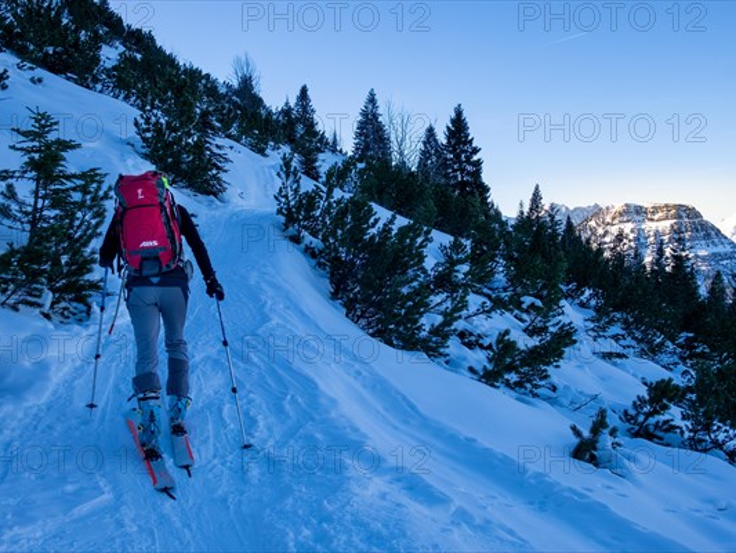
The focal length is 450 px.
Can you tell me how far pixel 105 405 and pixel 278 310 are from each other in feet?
11.3

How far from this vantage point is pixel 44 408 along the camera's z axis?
4144mm

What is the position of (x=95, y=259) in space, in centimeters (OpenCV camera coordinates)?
(-370, -24, 613)

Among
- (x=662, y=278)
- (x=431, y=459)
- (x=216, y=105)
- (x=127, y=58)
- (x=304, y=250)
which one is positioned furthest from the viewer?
(x=662, y=278)

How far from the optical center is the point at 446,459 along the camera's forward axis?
4368 millimetres

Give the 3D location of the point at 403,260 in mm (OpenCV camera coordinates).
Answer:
(747, -331, 9205)

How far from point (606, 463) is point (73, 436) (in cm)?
540

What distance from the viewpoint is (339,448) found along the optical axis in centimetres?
389

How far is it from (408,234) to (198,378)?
5490 mm

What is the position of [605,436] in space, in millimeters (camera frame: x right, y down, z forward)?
(2858, 1917, 5298)

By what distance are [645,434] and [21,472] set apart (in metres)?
9.91

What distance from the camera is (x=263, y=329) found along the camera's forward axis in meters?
6.60

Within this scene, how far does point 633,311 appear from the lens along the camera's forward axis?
20.4m

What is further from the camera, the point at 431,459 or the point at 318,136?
the point at 318,136

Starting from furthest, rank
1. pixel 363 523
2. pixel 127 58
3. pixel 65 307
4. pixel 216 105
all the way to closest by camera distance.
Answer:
pixel 216 105, pixel 127 58, pixel 65 307, pixel 363 523

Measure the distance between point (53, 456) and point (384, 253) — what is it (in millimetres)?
6461

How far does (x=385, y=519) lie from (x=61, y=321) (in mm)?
5227

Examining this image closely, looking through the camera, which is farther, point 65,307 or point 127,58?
point 127,58

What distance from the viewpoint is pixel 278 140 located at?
3295 centimetres

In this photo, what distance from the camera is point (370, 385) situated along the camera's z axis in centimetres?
591

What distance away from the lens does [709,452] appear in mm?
8099

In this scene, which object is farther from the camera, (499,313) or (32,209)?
(499,313)

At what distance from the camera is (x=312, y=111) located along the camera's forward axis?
178 ft
